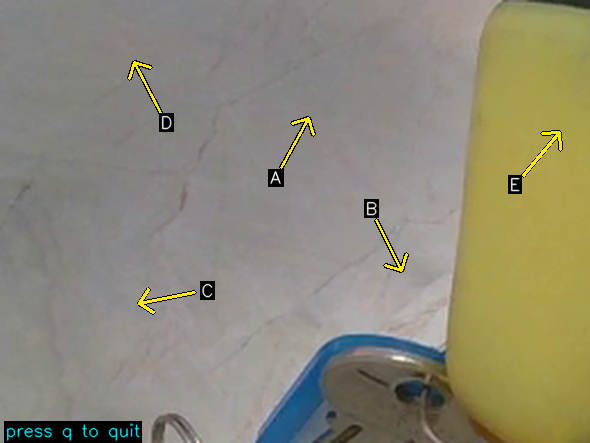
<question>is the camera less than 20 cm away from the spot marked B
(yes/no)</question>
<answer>No</answer>
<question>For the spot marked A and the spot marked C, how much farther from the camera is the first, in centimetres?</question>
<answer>6.6 cm</answer>
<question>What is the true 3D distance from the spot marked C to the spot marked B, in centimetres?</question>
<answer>10.2 cm</answer>
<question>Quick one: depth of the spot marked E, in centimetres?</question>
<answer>7.3 cm</answer>
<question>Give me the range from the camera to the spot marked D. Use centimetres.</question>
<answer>35.7 cm</answer>
